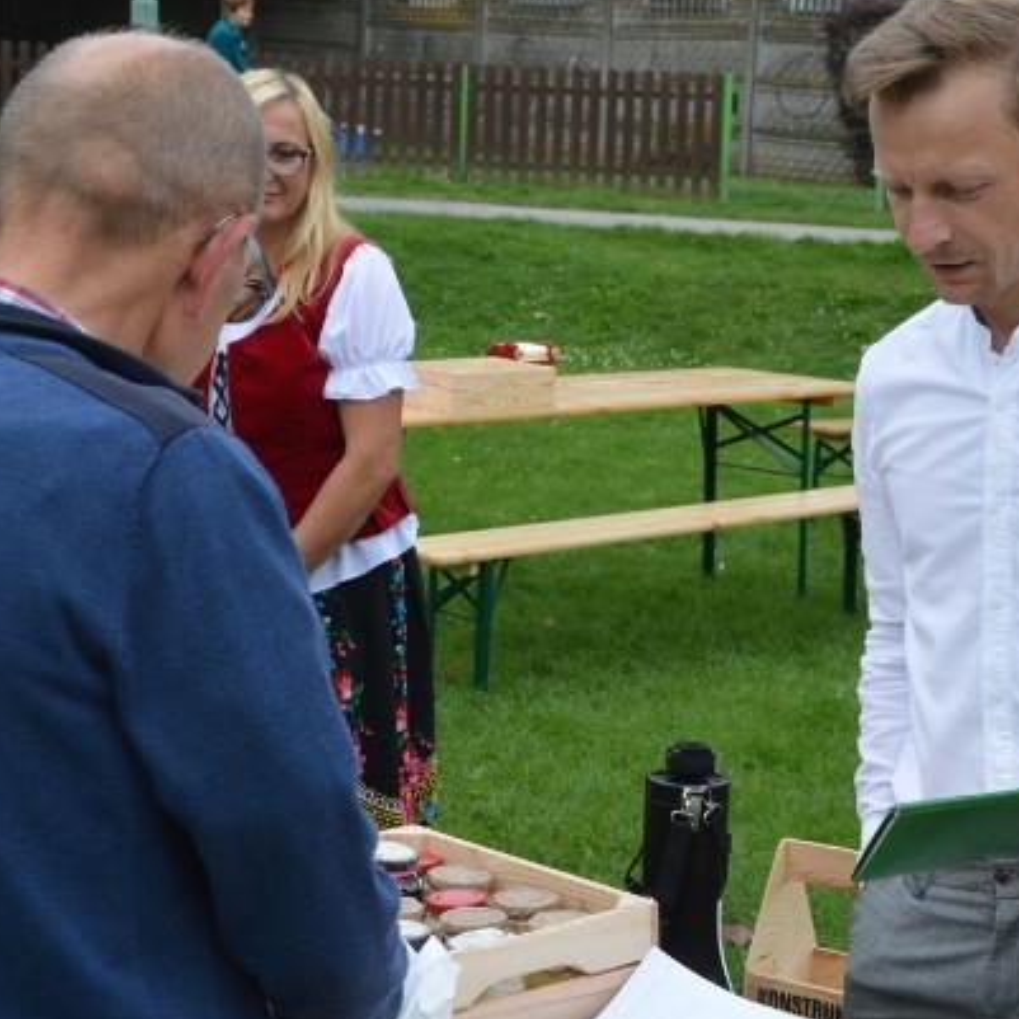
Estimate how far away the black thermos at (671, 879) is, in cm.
293.8
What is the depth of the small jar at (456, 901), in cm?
265.8
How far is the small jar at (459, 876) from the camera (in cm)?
272.9
